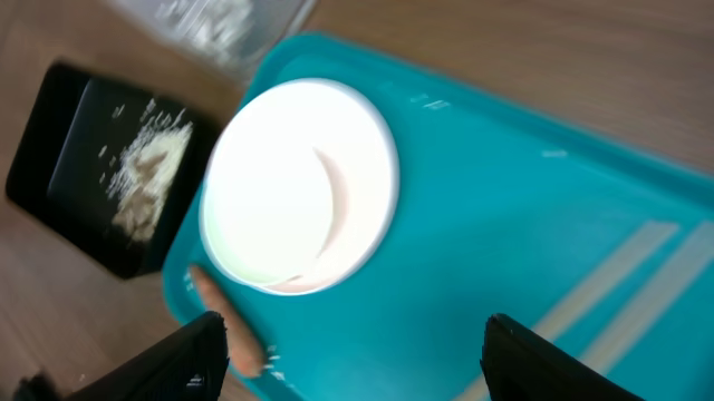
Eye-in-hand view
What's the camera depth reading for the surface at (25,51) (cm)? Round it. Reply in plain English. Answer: The surface at (25,51) lies at roughly 54 cm from the camera.
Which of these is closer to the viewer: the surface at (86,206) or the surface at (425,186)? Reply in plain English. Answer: When the surface at (86,206) and the surface at (425,186) are compared by distance to the camera, the closer is the surface at (425,186).
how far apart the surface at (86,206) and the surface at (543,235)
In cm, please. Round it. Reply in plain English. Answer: As the crow flies, the surface at (86,206) to the surface at (543,235) is 50 cm.
